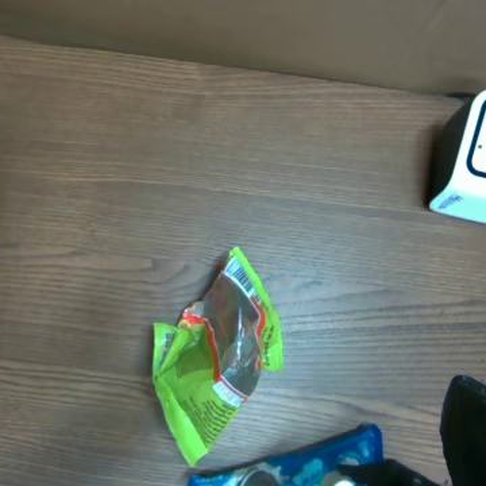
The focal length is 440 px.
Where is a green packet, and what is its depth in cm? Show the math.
Pixel: (215, 350)
Edge pixels: (162, 405), (270, 303)
Apparent size = √((270 − 162)² + (405 − 303)²) = 149 px
Actual size ≈ 14.4 cm
Distance = focal length × actual size / apparent size = 440 × 14.4 / 149 = 42.5 cm
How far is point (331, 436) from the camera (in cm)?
44.7
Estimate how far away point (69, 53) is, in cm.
54.1
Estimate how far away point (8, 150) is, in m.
0.506
